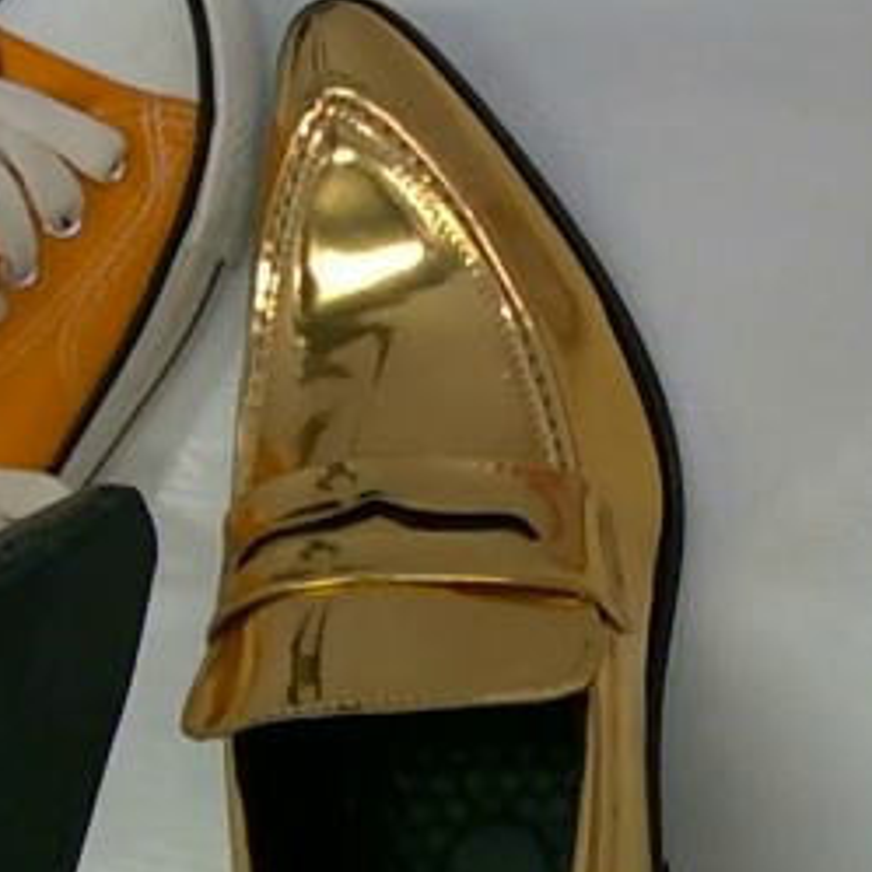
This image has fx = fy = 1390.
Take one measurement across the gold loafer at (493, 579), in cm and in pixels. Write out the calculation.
Physical size ≈ 10.4 cm
Edges: (222, 579), (674, 579)
Size in pixels = 674 - 222 = 452 px
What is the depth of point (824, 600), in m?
0.33
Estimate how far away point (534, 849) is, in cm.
30.3
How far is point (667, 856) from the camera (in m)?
0.33
